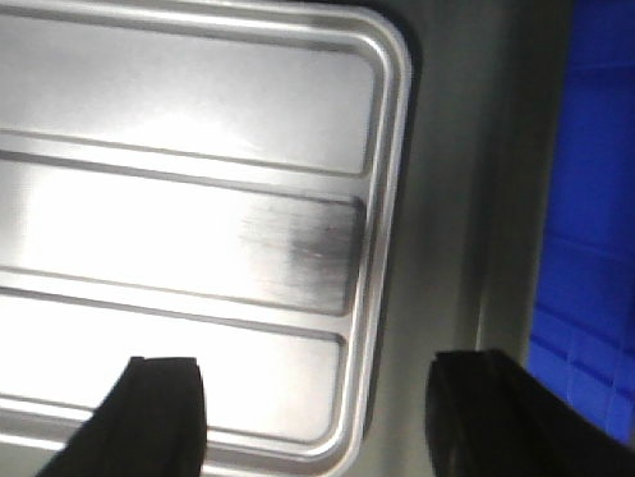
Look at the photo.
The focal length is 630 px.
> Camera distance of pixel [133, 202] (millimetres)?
193
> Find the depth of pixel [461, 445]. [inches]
3.3
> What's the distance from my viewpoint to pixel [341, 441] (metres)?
0.203
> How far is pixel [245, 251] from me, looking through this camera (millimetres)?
198
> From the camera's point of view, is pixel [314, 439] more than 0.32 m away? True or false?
False.
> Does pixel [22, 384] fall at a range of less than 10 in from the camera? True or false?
True.
